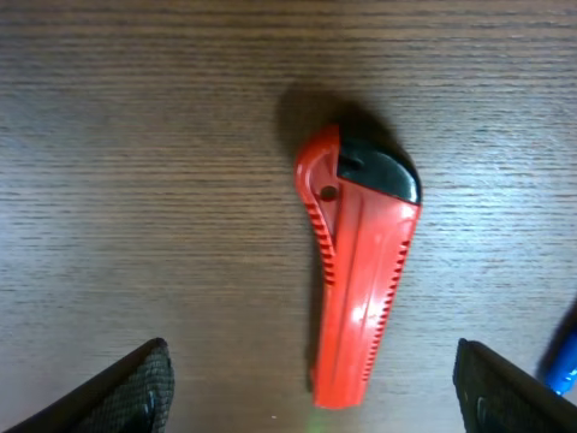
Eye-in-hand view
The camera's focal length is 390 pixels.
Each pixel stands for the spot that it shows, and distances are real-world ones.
<question>I'm wondering how far point column 271, row 390 is from point column 218, row 211. Tell me briefly.</question>
<answer>My estimate is 10.7 centimeters.</answer>
<question>Checking: how far is point column 52, row 309 from my camera right now? Tell me briefly.</question>
<answer>Its depth is about 16.6 centimeters.</answer>
<question>What's the range from the camera to point column 429, row 153? Tell me briefly.</question>
<answer>Depth: 11.9 centimeters.</answer>
<question>Is point column 189, row 239 in excess of 20 centimeters from the lens? Return a boolean.</question>
<answer>False</answer>
